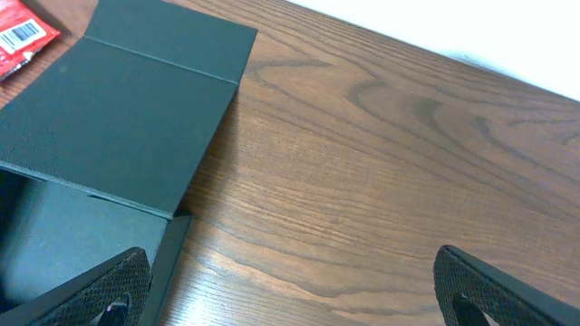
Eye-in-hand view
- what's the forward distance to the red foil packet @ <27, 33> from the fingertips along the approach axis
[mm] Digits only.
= 295
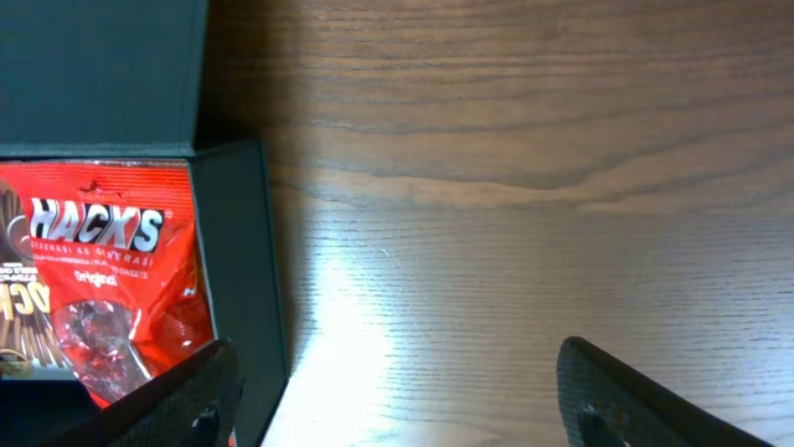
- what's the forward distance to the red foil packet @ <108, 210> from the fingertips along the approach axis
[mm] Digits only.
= 115
